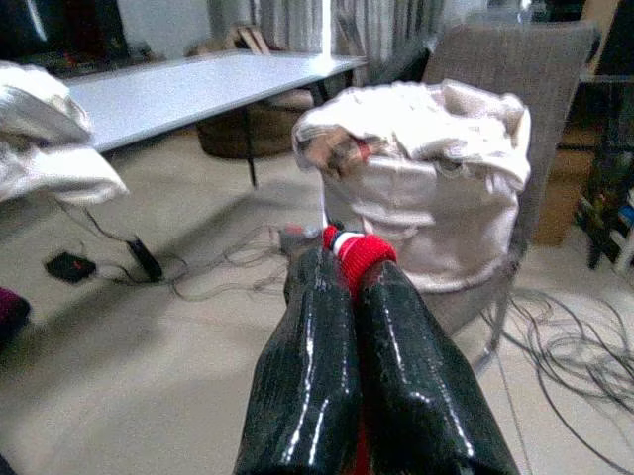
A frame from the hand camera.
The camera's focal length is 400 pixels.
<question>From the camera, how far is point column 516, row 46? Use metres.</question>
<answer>0.838</answer>
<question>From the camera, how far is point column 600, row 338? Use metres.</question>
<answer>1.086</answer>
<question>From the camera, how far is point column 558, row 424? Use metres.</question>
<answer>0.897</answer>
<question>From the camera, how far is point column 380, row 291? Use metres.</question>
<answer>0.074</answer>
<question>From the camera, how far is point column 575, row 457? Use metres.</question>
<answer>0.836</answer>
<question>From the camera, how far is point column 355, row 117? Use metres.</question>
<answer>0.707</answer>
